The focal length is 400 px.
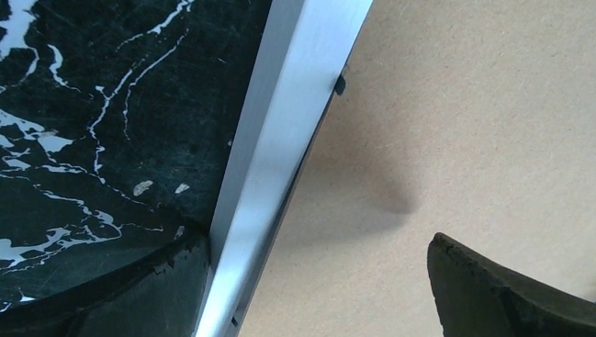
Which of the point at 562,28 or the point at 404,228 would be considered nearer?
the point at 562,28

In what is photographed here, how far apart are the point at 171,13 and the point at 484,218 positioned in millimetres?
174

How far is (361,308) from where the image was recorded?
223mm

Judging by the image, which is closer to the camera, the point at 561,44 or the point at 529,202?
the point at 561,44

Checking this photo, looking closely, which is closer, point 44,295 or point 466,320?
point 466,320

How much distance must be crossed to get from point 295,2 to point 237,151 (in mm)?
48

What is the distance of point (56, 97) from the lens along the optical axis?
0.092 metres

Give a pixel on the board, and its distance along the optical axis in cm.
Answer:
[511,104], 14.4 cm

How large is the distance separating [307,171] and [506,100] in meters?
0.078

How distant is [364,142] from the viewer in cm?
13.0

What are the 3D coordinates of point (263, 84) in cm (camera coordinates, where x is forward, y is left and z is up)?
(10.4, 0.9, 2.1)

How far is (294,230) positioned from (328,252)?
2.8 cm

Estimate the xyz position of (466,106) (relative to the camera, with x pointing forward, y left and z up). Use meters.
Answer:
(0.136, -0.059, 0.022)

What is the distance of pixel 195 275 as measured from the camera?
0.133 m

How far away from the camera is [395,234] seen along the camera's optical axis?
178mm

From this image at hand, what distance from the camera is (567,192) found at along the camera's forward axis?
0.690 ft

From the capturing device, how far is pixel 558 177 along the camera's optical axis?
0.642ft

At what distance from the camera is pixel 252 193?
127 mm
